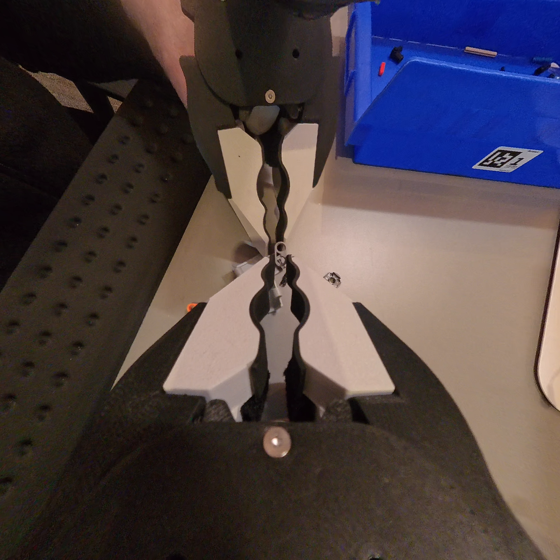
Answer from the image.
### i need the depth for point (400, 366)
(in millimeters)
Roughly 70 mm.

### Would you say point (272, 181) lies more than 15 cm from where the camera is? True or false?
True.

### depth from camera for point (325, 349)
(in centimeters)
I'd estimate 7.5 cm.

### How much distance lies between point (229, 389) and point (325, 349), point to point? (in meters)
roughly 0.031 m

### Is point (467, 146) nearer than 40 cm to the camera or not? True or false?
True.

